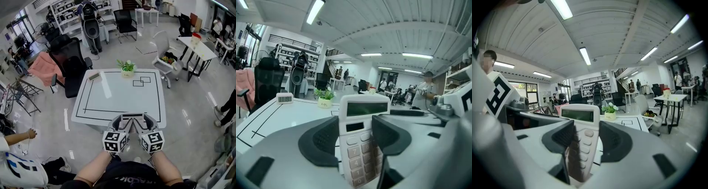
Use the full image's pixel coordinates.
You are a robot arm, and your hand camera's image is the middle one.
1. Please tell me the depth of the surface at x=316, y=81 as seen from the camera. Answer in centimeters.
roughly 228.6 cm
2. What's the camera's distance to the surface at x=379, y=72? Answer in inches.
roughly 190.3 in
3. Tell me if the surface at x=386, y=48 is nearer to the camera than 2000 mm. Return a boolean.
false
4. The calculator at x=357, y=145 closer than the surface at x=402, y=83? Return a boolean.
true
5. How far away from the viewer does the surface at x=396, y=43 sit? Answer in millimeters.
roughly 2032 mm
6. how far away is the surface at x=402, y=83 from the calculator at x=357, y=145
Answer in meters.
roughly 5.674 m
